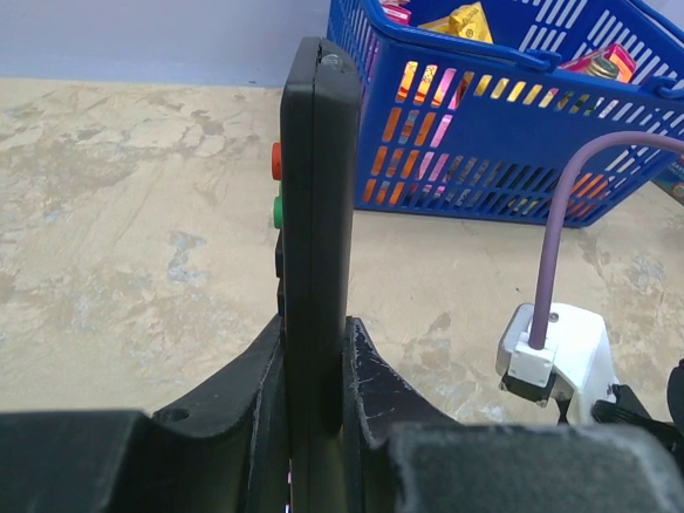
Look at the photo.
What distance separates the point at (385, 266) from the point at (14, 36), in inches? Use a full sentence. Measured point to point, the point at (385, 266) and the point at (14, 36) are 18.4 inches apart.
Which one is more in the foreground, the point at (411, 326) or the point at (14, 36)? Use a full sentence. Depth-wise, of the point at (411, 326) and the point at (14, 36), the nearer is the point at (411, 326).
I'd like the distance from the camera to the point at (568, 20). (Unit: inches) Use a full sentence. Relative to the camera, the point at (568, 20) sits at a depth of 23.6 inches.
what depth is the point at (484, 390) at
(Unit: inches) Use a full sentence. Looking through the camera, the point at (484, 390) is about 15.4 inches away.
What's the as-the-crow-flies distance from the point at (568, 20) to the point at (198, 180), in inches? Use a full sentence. The point at (568, 20) and the point at (198, 180) sit about 20.8 inches from each other.
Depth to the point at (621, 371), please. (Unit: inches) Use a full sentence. From the lens, the point at (621, 371) is about 17.4 inches away.
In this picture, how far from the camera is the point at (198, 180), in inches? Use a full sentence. The point at (198, 180) has a depth from the camera of 18.0 inches.
